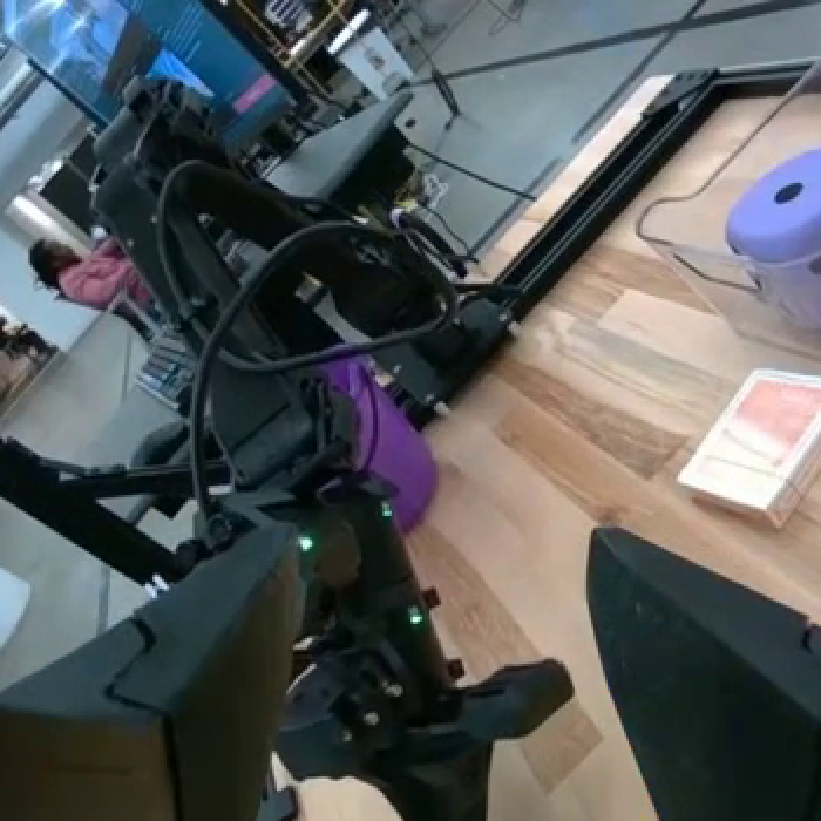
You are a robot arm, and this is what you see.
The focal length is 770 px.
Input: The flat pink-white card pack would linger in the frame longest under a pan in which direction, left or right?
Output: Right
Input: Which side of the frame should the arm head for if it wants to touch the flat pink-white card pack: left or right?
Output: Right
